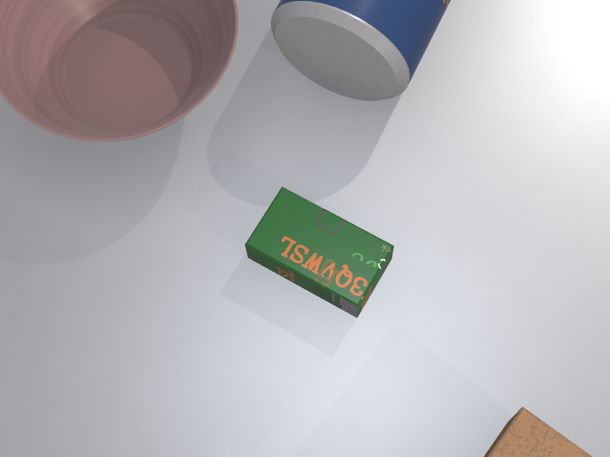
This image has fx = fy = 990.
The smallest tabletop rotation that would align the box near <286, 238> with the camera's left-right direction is 30 deg.
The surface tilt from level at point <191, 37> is 55 deg.
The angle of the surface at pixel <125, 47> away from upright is 90 deg.
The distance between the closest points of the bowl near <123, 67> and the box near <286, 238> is 0.049 meters.
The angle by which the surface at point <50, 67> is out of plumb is 34 deg.
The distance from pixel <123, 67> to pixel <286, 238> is 0.120 meters.
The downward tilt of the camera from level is 69 deg.
